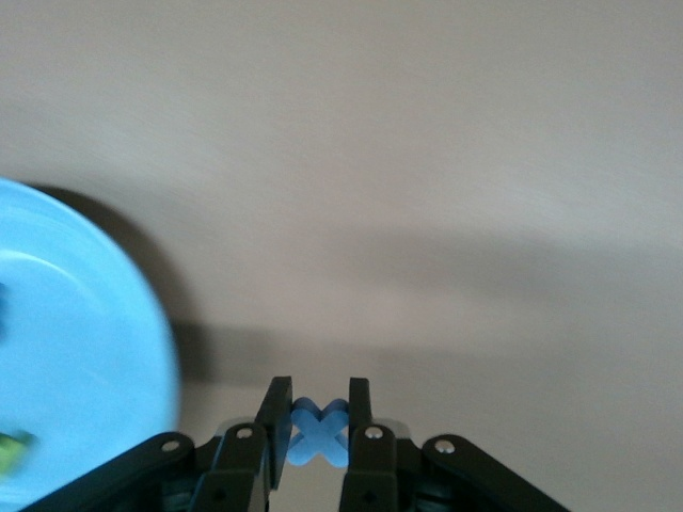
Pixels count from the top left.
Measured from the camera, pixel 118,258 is 20 centimetres away.
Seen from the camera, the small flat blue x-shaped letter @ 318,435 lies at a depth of 15 centimetres.
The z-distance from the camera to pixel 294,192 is 22 centimetres.
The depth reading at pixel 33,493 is 23 centimetres.
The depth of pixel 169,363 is 20 centimetres.
